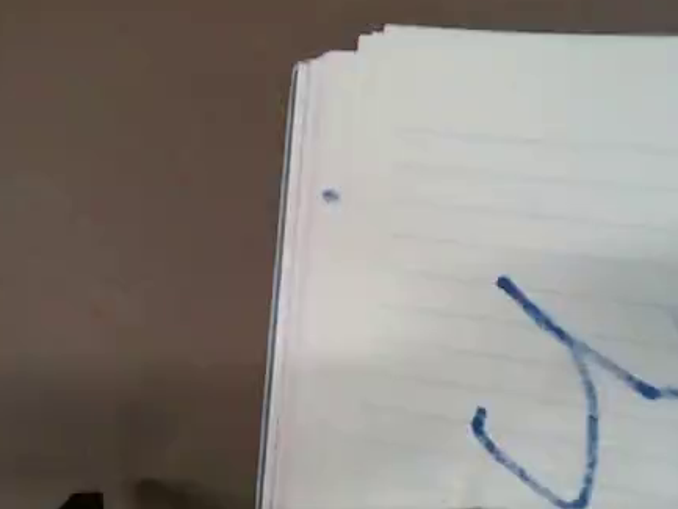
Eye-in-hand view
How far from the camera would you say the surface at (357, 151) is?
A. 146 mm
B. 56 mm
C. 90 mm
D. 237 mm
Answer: A
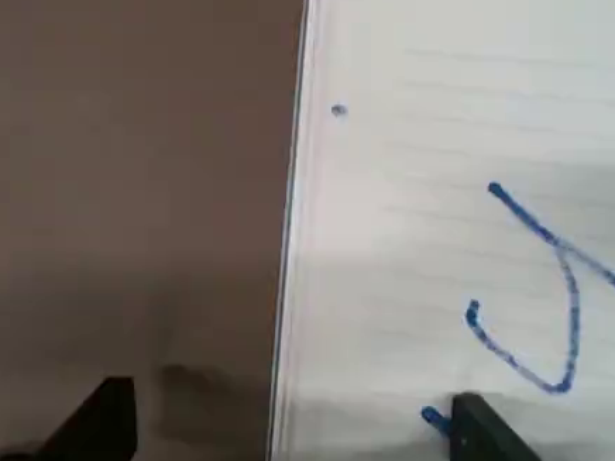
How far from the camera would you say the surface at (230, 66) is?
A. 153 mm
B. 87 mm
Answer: A
